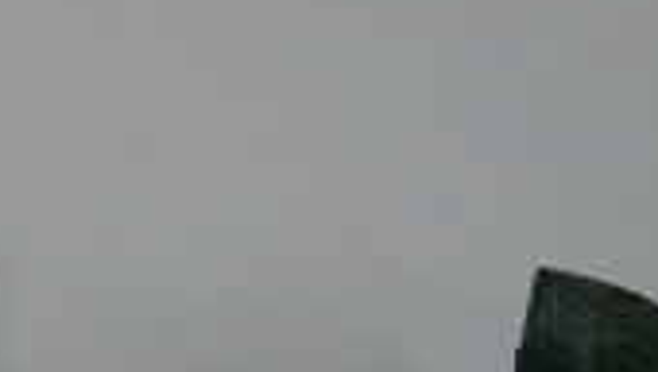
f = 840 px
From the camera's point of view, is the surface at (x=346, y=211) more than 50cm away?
no

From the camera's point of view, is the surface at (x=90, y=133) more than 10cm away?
yes

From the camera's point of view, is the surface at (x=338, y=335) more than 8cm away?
yes

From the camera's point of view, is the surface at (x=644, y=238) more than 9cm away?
yes

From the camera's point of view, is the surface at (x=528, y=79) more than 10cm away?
yes

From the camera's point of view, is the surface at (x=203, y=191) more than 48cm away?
no

